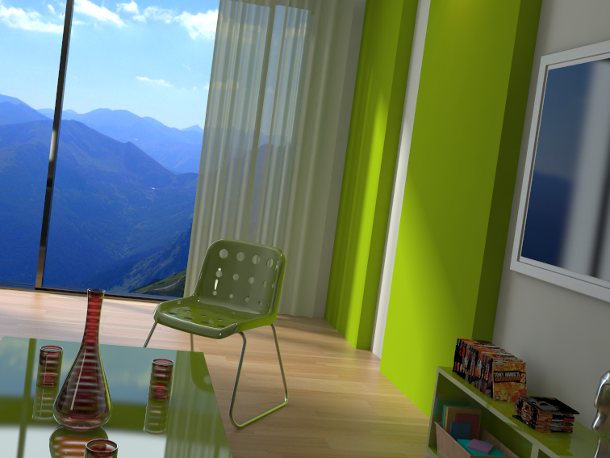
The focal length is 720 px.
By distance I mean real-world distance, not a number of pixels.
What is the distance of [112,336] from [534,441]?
107 inches

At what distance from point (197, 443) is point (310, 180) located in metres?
3.60

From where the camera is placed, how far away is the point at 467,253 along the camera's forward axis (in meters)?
3.45

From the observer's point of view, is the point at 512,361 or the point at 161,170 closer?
the point at 512,361

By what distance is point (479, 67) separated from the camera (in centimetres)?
353

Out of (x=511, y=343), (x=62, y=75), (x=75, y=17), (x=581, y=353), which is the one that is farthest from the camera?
(x=75, y=17)

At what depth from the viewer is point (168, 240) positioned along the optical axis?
11552 mm

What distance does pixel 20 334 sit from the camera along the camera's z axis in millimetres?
4101

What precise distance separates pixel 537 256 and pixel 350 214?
97.2 inches

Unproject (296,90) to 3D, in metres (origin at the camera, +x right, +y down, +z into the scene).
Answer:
(-0.06, -1.05, 5.39)

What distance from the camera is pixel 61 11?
10777mm

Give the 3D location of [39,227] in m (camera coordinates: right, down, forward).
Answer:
(-4.18, -0.02, 11.07)

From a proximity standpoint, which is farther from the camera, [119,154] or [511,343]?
[119,154]

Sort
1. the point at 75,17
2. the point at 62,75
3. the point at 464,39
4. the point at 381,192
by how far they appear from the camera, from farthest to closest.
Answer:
the point at 75,17 > the point at 62,75 > the point at 381,192 > the point at 464,39

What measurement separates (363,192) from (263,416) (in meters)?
2.20

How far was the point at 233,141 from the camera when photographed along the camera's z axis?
211 inches

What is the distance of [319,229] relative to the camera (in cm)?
556

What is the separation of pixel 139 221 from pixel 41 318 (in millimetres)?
7033

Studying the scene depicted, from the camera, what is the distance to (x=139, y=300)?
214 inches

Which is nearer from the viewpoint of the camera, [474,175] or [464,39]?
[474,175]

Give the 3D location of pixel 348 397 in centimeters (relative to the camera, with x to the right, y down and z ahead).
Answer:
(23, 89, 382)

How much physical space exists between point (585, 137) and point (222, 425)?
171 cm

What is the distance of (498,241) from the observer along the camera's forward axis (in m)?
3.31
